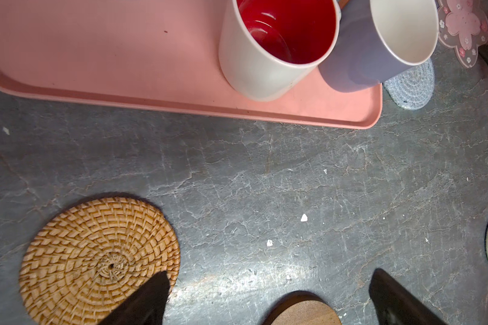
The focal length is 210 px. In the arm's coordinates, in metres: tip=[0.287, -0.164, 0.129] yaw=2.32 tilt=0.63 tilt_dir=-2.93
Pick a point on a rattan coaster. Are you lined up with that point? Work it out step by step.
Rattan coaster: pixel (108, 242)
Where the gripper would land if lowered vertically: (225, 226)
Error right in the image ≈ -0.096 m
Error up in the image ≈ -0.005 m
Image right, in the arm's axes = (cos(yaw), sin(yaw)) = (cos(2.32), sin(2.32)) = (-0.681, 0.732)
Image up, in the arm's axes = (-sin(yaw), cos(yaw)) = (-0.732, -0.681)
Move = error right × image right + error up × image up = -0.096 × (-0.681, 0.732) + (-0.005) × (-0.732, -0.681) = (0.069, -0.067) m
Goal = tip + move = (0.287, -0.164) + (0.069, -0.067) = (0.356, -0.231) m
Distance to move = √(0.069² + (-0.067)²) = 0.096 m
Lined up (within 0.02 m)? 0.096 ≥ 0.02, so no
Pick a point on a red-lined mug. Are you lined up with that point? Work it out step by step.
Red-lined mug: pixel (280, 21)
Where the gripper would land if lowered vertically: (225, 226)
Error right in the image ≈ 0.049 m
Error up in the image ≈ 0.192 m
Image right, in the arm's axes = (cos(yaw), sin(yaw)) = (cos(2.32), sin(2.32)) = (-0.681, 0.732)
Image up, in the arm's axes = (-sin(yaw), cos(yaw)) = (-0.732, -0.681)
Move = error right × image right + error up × image up = 0.049 × (-0.681, 0.732) + 0.192 × (-0.732, -0.681) = (-0.174, -0.095) m
Goal = tip + move = (0.287, -0.164) + (-0.174, -0.095) = (0.113, -0.259) m
Distance to move = √((-0.174)² + (-0.095)²) = 0.198 m
Lined up (within 0.02 m)? 0.198 ≥ 0.02, so no
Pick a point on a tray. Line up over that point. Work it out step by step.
Tray: pixel (74, 43)
Where the gripper would land if lowered vertically: (225, 226)
Error right in the image ≈ -0.124 m
Error up in the image ≈ 0.148 m
Image right, in the arm's axes = (cos(yaw), sin(yaw)) = (cos(2.32), sin(2.32)) = (-0.681, 0.732)
Image up, in the arm's axes = (-sin(yaw), cos(yaw)) = (-0.732, -0.681)
Move = error right × image right + error up × image up = -0.124 × (-0.681, 0.732) + 0.148 × (-0.732, -0.681) = (-0.024, -0.192) m
Goal = tip + move = (0.287, -0.164) + (-0.024, -0.192) = (0.263, -0.356) m
Distance to move = √((-0.024)² + (-0.192)²) = 0.193 m
Lined up before moving (within 0.02 m)? 0.193 ≥ 0.02, so no
